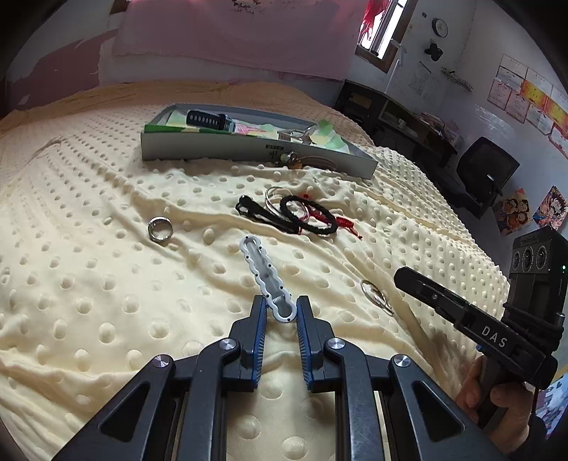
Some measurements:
Say how far point [189, 217] is from point [316, 174]. Report lengths in inches.

6.3

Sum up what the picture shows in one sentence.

A black gripper reaches over a bumpy cream cover toward a pale wavy-edged object, with rings, cords and a tray of items around it and a second gripper held by a hand at the right.

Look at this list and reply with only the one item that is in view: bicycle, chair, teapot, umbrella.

Chair

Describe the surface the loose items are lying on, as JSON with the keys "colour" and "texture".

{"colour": "cream", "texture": "dimpled"}

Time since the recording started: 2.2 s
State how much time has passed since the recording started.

2.2 s

